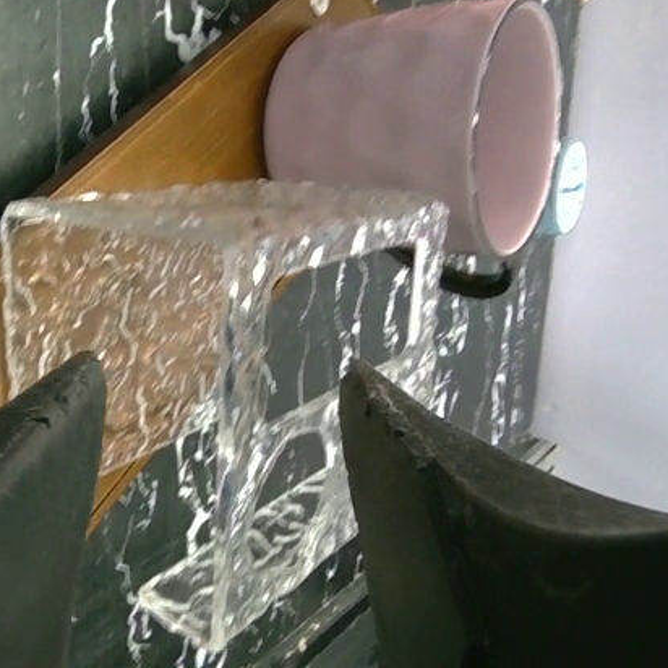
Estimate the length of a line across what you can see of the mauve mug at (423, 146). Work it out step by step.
Real size ≈ 11.4 cm
Endpoints: (265, 146), (553, 146)
Size in pixels = 553 - 265 = 288 px
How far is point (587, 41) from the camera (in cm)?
71.5
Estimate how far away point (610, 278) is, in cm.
72.9
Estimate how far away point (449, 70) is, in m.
0.21
